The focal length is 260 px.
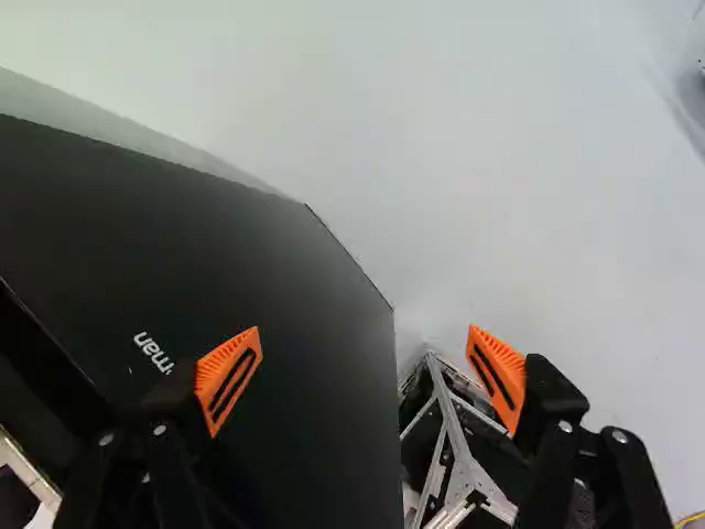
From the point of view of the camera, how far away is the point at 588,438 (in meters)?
0.104

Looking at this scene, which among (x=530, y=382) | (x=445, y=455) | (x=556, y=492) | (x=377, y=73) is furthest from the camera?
(x=377, y=73)

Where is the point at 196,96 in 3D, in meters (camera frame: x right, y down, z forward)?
(-0.534, -0.581, 0.836)

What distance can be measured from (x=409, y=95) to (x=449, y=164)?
0.234m

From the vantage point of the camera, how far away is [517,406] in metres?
0.121

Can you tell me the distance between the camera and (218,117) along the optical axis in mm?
840

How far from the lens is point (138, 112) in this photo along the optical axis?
86.1 centimetres

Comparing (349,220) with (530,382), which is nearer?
(530,382)

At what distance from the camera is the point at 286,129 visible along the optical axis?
2.708 feet

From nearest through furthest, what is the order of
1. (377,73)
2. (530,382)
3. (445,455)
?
(530,382), (445,455), (377,73)

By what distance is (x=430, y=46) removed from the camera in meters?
0.747

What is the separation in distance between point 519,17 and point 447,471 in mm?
1156

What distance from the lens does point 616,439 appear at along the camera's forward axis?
0.098 meters

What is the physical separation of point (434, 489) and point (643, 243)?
37.29 inches

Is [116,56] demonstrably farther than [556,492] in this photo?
Yes

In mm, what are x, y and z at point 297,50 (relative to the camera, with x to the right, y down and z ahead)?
(-193, -683, 783)

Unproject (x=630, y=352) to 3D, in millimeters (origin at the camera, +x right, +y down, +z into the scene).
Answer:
(886, 249, 845)

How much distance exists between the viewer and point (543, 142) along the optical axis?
30.25 inches

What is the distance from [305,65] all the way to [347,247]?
56.1 centimetres

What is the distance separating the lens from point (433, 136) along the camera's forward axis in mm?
791

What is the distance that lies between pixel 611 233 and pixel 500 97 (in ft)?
1.752

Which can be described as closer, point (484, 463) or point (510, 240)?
point (484, 463)

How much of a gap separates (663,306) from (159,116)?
5.788 feet
